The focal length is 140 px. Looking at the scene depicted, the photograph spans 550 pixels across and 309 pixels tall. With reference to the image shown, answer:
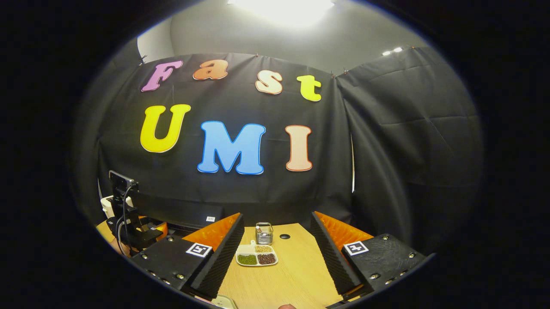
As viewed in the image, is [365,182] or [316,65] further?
[316,65]

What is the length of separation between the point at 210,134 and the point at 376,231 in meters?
1.170

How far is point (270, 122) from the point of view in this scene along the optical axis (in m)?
0.719

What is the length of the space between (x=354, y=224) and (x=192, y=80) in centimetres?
153.2

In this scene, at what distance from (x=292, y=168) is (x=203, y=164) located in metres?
0.461

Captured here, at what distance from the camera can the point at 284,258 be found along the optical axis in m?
0.398

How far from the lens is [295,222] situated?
2.378 feet

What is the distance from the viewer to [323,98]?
895 mm

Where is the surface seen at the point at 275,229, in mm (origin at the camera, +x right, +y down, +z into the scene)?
(-4, 444, 649)

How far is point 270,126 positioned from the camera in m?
0.718

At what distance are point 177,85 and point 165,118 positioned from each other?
0.257m

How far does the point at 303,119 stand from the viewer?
0.796 meters

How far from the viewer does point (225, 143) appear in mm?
627

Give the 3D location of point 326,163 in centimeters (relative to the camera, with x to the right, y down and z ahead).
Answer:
(31.8, 4.4, 82.7)

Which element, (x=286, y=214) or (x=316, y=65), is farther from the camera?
(x=316, y=65)

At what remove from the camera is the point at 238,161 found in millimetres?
644

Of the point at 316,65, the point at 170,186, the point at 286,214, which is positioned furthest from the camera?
the point at 316,65

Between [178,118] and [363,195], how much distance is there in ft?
3.986

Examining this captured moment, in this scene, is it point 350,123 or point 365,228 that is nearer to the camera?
point 365,228

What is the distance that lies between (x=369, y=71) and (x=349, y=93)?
31.5 cm

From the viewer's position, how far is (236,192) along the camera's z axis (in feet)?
2.075

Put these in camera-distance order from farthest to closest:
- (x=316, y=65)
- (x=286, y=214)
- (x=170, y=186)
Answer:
(x=316, y=65) → (x=286, y=214) → (x=170, y=186)

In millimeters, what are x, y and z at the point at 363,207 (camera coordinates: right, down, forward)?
(583, 382, 725)
